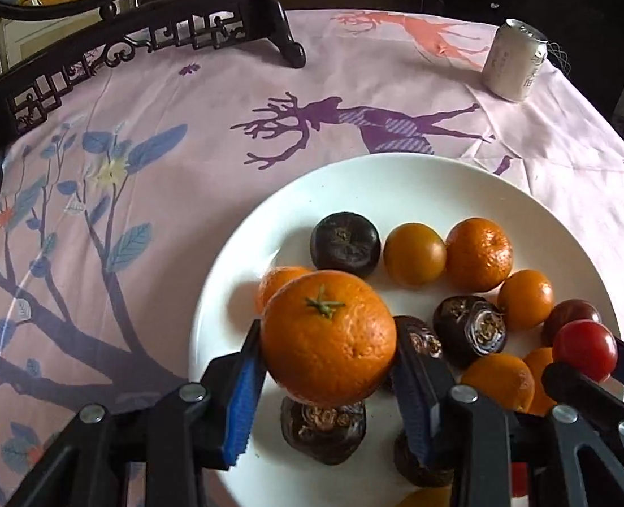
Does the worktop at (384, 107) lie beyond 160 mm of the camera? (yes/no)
yes
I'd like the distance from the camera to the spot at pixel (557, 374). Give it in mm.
110
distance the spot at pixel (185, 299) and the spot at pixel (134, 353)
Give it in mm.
47
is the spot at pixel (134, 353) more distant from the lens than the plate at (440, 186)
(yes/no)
no
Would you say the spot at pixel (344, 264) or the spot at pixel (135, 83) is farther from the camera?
spot at pixel (135, 83)
